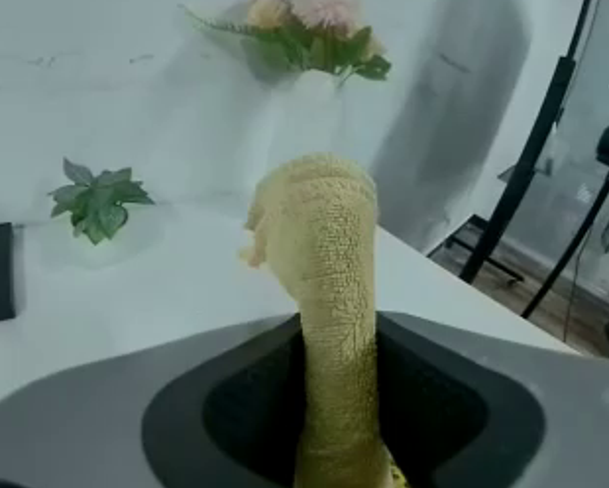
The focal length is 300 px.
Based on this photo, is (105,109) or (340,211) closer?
(340,211)

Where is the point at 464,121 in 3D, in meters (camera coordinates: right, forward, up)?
(0.626, 0.977, 0.456)

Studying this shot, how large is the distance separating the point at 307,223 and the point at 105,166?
0.963ft

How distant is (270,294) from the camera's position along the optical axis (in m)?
0.306

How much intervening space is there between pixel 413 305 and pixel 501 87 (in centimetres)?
143.5

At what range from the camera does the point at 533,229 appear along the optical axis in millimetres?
2057

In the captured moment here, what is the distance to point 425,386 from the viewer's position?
7.7 centimetres

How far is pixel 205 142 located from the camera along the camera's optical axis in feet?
1.154

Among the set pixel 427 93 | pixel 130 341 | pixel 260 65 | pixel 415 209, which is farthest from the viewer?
pixel 415 209

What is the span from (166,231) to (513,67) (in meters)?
1.719

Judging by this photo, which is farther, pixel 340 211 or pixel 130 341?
pixel 130 341

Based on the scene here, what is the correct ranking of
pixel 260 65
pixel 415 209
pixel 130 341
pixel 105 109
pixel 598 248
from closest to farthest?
1. pixel 130 341
2. pixel 105 109
3. pixel 260 65
4. pixel 415 209
5. pixel 598 248

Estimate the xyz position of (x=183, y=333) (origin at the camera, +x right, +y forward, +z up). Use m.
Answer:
(-0.099, 0.246, -0.076)

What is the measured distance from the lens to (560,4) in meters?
1.256

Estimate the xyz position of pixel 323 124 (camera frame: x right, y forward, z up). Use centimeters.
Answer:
(1.9, 30.7, 13.0)

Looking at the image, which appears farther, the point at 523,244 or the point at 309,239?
the point at 523,244

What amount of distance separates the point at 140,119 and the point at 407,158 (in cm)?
70.7

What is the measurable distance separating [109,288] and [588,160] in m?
2.755

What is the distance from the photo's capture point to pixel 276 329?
97 mm

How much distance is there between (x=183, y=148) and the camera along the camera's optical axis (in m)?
0.336

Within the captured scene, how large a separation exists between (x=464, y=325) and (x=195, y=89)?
0.410m

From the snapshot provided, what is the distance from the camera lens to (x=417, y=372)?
79 millimetres

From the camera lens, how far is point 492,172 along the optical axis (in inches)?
78.41
